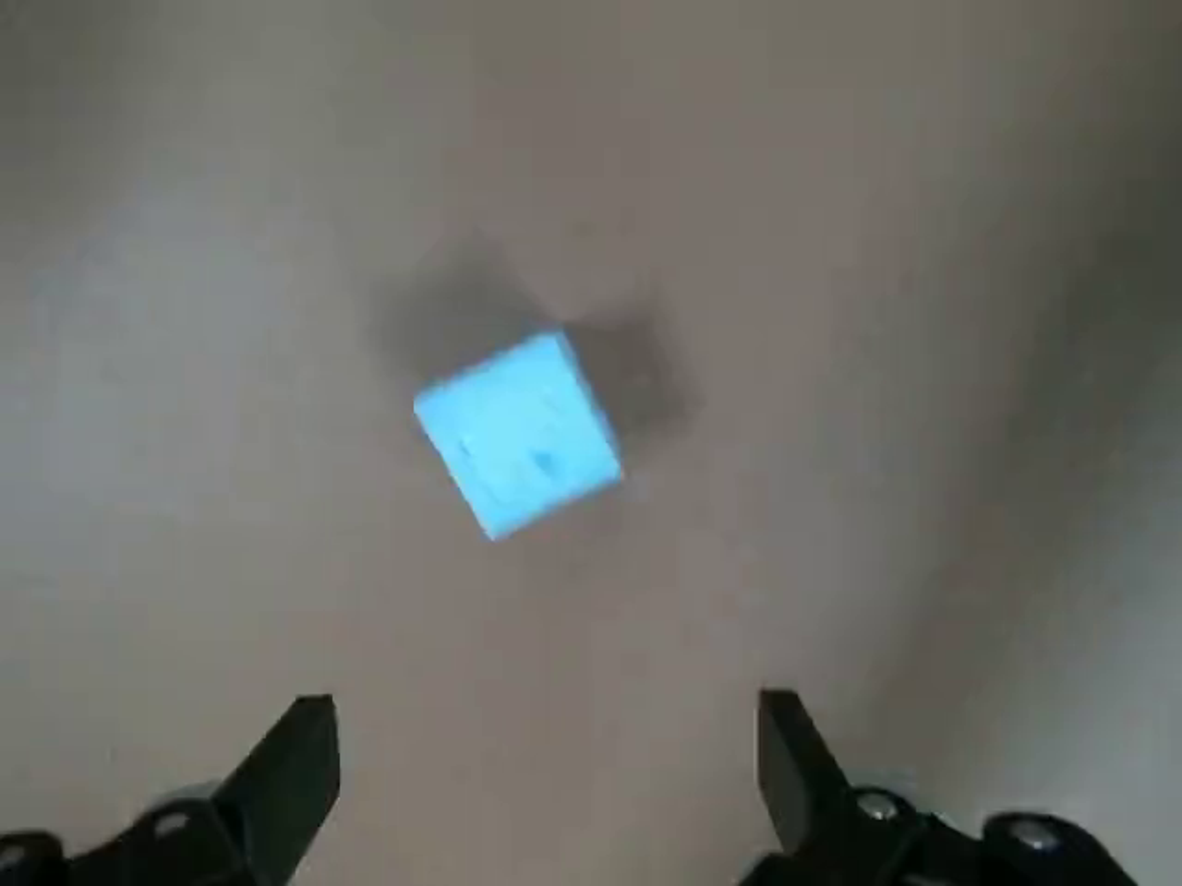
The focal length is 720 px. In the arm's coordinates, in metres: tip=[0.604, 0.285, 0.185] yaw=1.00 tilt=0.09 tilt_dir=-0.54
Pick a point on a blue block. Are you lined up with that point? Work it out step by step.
Blue block: at (519, 432)
Spot straight below the gripper: (575, 482)
Gap right in the image ≈ -0.019 m
Gap up in the image ≈ 0.035 m
Image right, in the arm's axes = (cos(yaw), sin(yaw)) = (cos(1.00), sin(1.00)) = (0.540, 0.841)
Image up, in the arm's axes = (-sin(yaw), cos(yaw)) = (-0.841, 0.540)
Move = gap right * image right + gap up * image up = -0.019 * (0.540, 0.841) + 0.035 * (-0.841, 0.540) = (-0.040, 0.003) m
Goal = tip + move = (0.604, 0.285) + (-0.040, 0.003) = (0.564, 0.288) m
Distance to move = sqrt((-0.040)^2 + 0.003^2) = 0.040 m
Lined up (within 0.02 m)? 0.040 >= 0.02, so no
